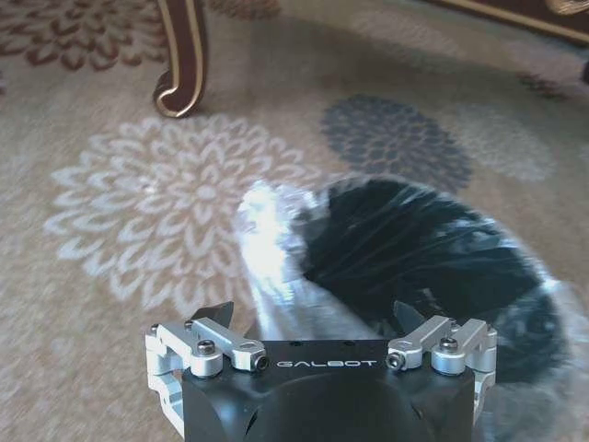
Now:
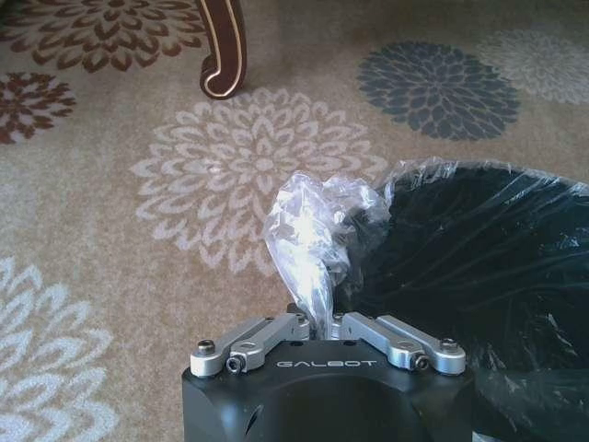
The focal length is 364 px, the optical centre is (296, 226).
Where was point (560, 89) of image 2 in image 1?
[509, 165]
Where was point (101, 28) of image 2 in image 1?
[59, 24]
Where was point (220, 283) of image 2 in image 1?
[126, 319]
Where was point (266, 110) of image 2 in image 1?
[220, 137]
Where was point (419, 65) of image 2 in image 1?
[382, 120]
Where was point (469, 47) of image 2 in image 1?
[431, 112]
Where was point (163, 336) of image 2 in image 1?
[36, 379]
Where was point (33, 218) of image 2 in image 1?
out of view
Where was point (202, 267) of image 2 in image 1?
[109, 298]
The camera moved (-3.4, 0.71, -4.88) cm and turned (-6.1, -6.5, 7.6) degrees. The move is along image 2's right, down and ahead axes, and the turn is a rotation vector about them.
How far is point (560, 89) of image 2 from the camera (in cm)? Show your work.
Same point in image 1: (509, 165)
Lens distortion: small
With the camera's turn undone = (509, 165) rotated by (6.1, 6.5, -7.6) degrees = (562, 84)
Disparity in y = 84 - 89 = -5 px, too small to triangulate
Depth by eye ≈ 87.1 cm
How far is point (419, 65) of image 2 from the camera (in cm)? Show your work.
Same point in image 1: (382, 120)
Lens distortion: small
With the camera's turn undone = (382, 120) rotated by (6.1, 6.5, -7.6) degrees = (413, 58)
Disparity in y = 58 - 65 = -7 px, too small to triangulate
Depth by eye ≈ 88.3 cm
